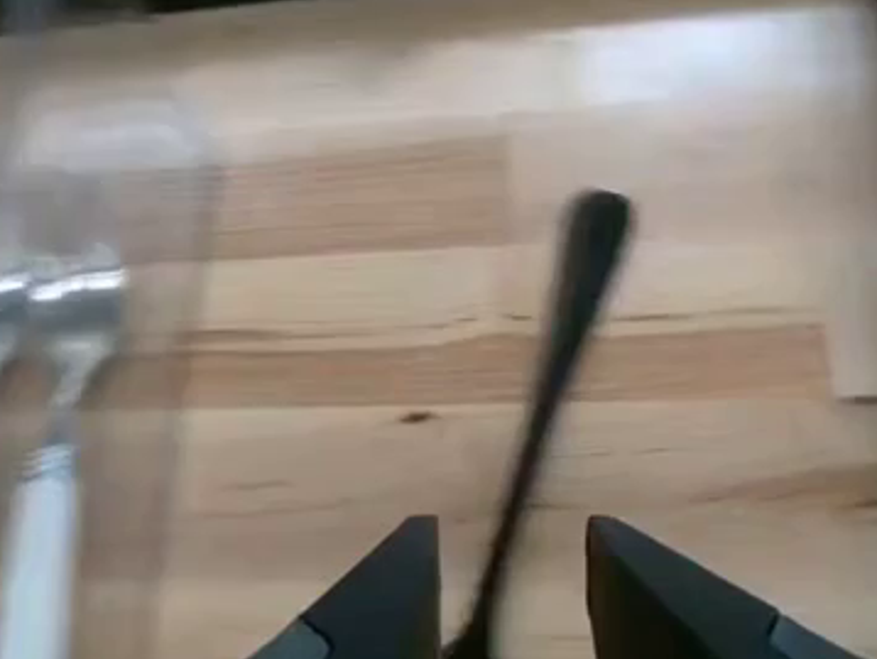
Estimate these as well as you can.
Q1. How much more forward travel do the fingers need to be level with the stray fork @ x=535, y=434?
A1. approx. 73 mm

